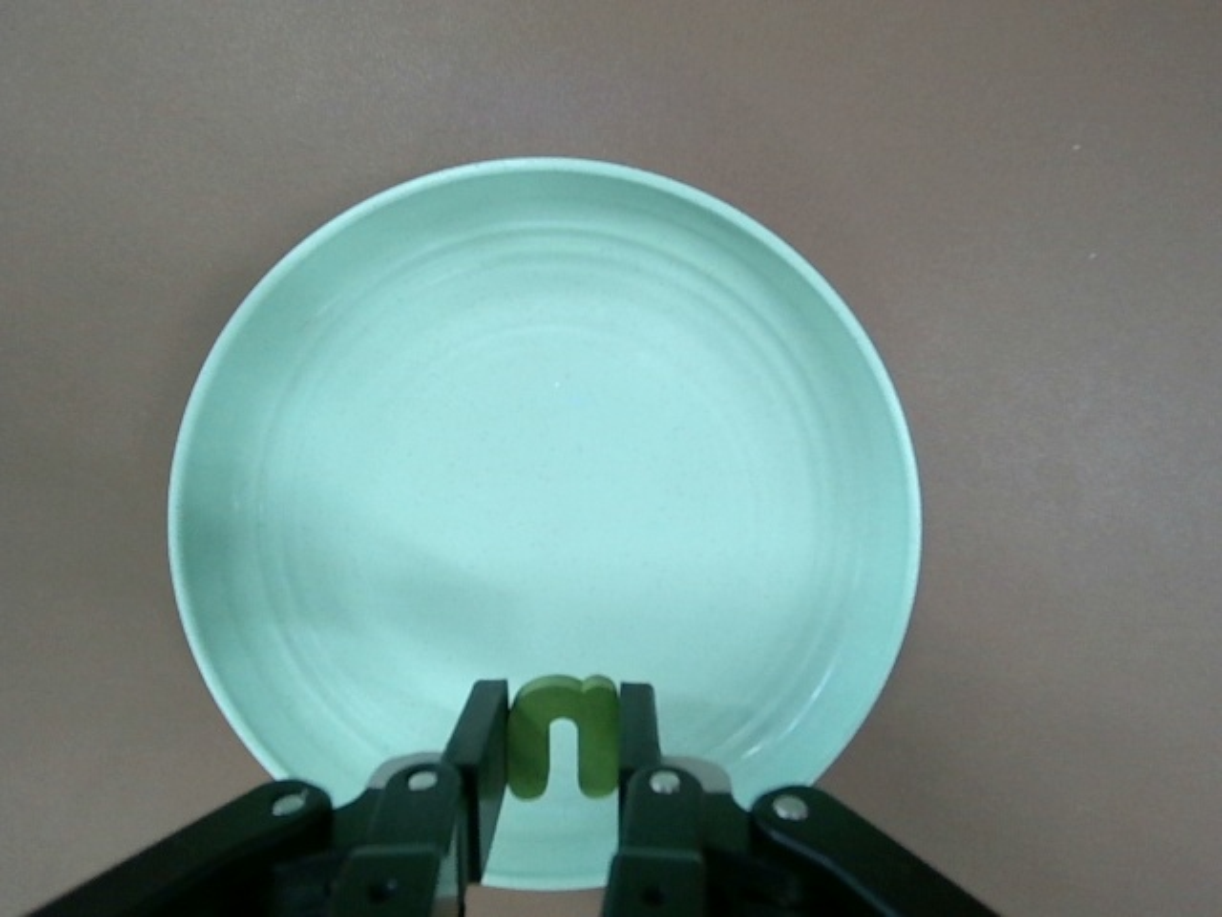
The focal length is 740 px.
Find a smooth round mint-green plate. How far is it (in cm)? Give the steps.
Pixel: (541, 419)
Opposite edges: (172, 480), (915, 480)
Size in the image = 915 − 172 = 743 px
Actual size ≈ 19.4 cm
Distance from the camera = focal length × actual size / size in the image = 740 × 19.4 / 743 = 19.3 cm
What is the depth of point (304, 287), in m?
0.19
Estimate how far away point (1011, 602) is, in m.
0.23
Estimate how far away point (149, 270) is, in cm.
20.7
